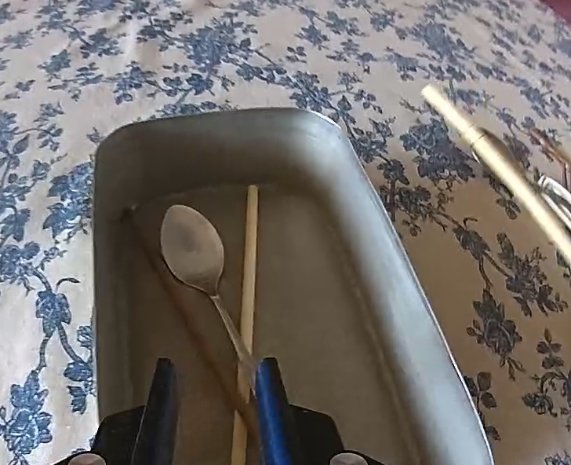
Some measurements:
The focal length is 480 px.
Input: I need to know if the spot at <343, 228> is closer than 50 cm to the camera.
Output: Yes.
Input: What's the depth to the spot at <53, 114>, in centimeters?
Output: The depth is 31.5 cm.
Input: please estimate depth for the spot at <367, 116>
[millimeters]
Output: That's 343 mm.
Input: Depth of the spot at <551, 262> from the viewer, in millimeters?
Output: About 270 mm.
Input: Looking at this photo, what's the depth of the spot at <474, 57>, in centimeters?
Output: Looks like 44.3 cm.
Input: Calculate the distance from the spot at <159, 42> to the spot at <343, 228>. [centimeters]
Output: My estimate is 25.8 cm.
